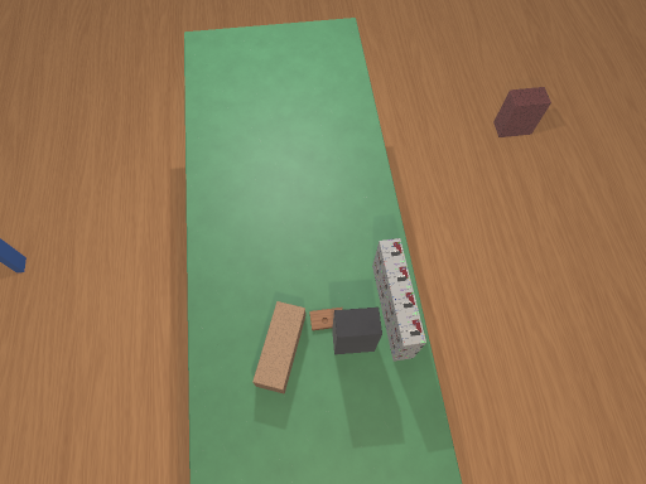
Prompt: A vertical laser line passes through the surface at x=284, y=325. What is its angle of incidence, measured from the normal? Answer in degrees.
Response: 0

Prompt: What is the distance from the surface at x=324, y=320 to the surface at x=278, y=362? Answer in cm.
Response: 16.1

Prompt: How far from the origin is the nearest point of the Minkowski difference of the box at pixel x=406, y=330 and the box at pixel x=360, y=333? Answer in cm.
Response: 3.4

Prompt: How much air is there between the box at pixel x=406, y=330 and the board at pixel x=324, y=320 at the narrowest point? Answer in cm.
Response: 9.4

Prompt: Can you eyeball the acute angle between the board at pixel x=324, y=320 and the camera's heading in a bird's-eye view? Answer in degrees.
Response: 81

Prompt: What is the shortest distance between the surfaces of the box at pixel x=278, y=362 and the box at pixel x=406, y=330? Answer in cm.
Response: 18.3

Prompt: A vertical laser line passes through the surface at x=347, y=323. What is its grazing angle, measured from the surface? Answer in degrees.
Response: 90

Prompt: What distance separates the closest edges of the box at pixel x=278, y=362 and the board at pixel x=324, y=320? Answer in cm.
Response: 1.0

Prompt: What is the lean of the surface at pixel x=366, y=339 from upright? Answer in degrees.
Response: 2

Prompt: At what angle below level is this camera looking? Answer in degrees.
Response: 64

